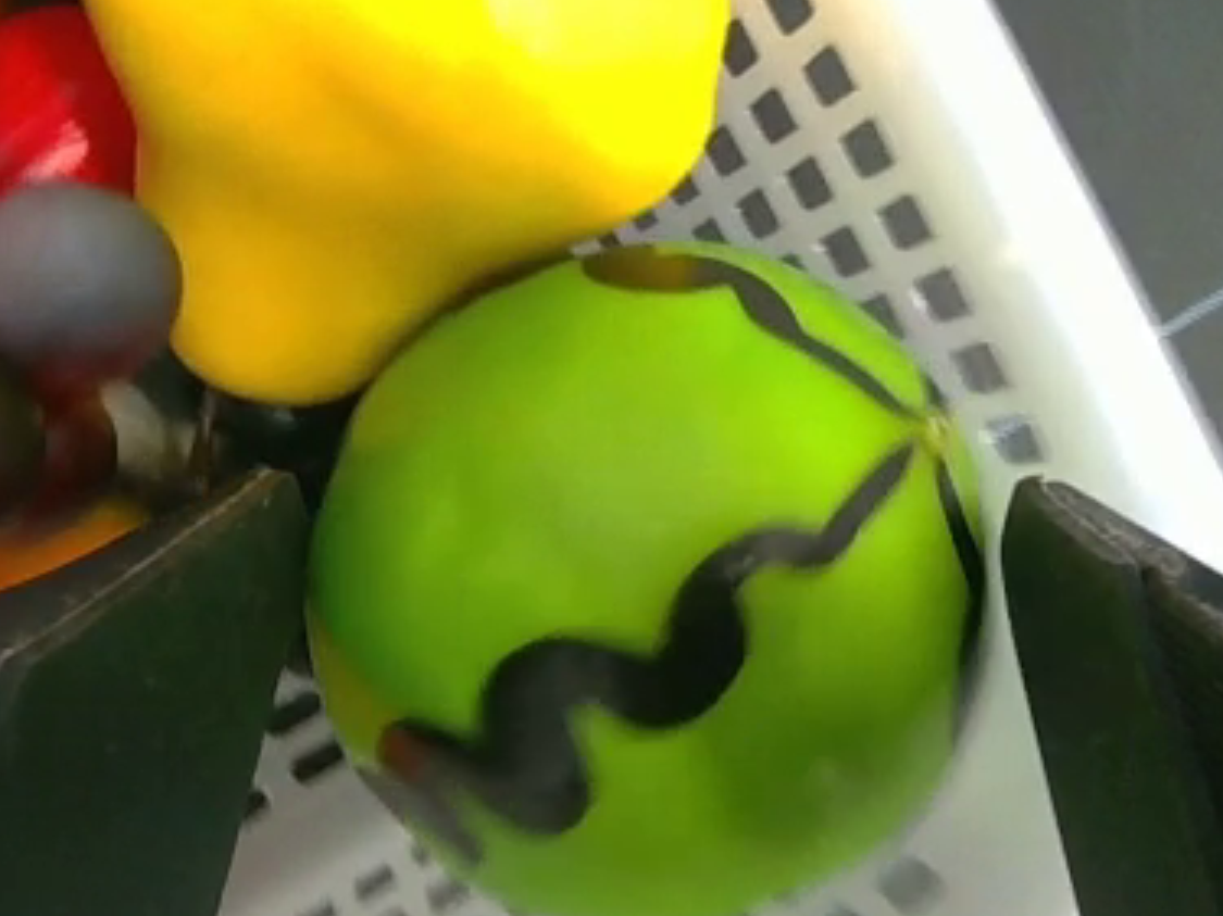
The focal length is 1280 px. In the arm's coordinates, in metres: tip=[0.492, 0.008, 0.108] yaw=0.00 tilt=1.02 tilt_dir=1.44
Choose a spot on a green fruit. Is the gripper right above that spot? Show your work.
Green fruit: at (647, 562)
Going straight down, the gripper lands at: (646, 517)
Gap right in the image ≈ -0.006 m
Gap up in the image ≈ -0.005 m
Image right, in the arm's axes = (cos(yaw), sin(yaw)) = (cos(0.00), sin(0.00)) = (1.000, 0.000)
Image up, in the arm's axes = (-sin(yaw), cos(yaw)) = (0.000, 1.000)
Move = gap right * image right + gap up * image up = -0.006 * (1.000, 0.000) + (-0.005) * (0.000, 1.000) = (-0.006, -0.005) m
Goal = tip + move = (0.492, 0.008) + (-0.006, -0.005) = (0.486, 0.003) m
Length of the move = sqrt((-0.006)^2 + (-0.005)^2) = 0.008 m
Lined up (within 0.02 m)? 0.008 < 0.02, so yes
